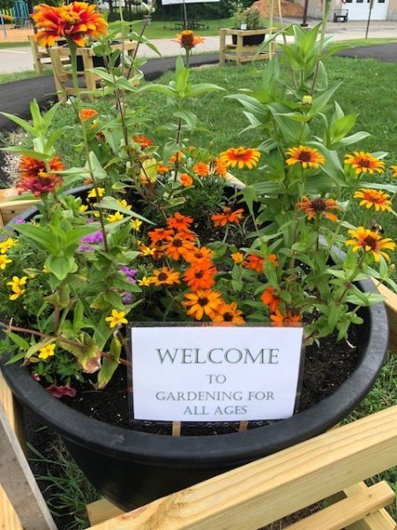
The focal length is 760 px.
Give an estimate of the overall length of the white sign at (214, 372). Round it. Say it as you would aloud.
thirty centimetres

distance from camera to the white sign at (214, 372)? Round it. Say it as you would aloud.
one hundred forty centimetres

